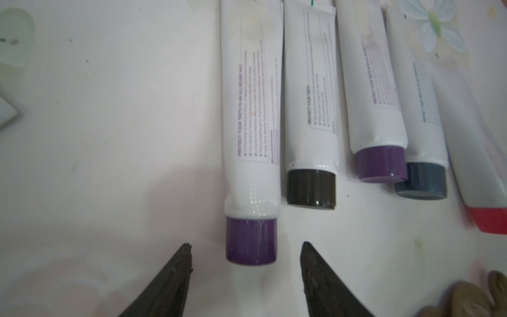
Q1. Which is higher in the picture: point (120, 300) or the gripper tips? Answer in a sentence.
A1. The gripper tips are higher in the picture.

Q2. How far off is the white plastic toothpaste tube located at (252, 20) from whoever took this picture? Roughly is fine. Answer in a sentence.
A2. Its depth is about 12 cm.

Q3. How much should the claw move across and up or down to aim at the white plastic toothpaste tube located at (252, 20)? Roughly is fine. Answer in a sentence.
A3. Go 0 cm to the right and 11 cm up.

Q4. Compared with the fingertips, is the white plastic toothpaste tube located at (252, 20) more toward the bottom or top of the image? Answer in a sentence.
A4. The white plastic toothpaste tube located at (252, 20) is closer to the top edge than the fingertips.

